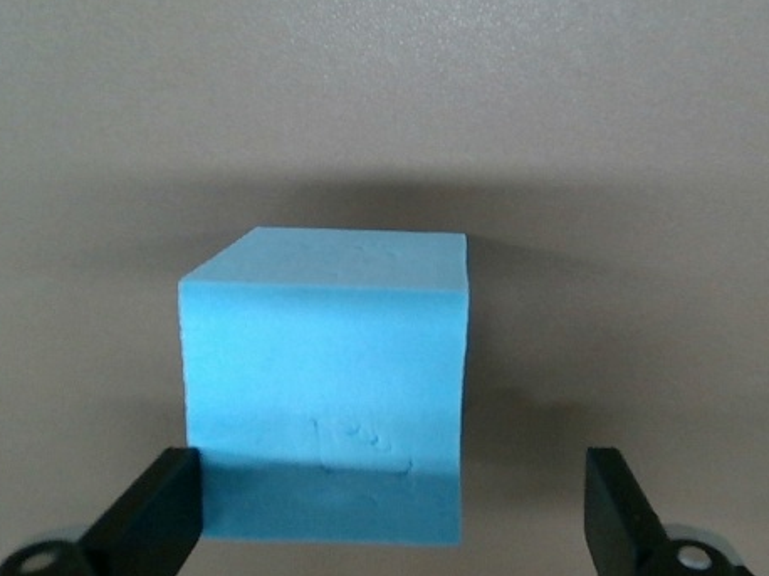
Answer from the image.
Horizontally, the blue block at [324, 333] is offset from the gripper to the left.
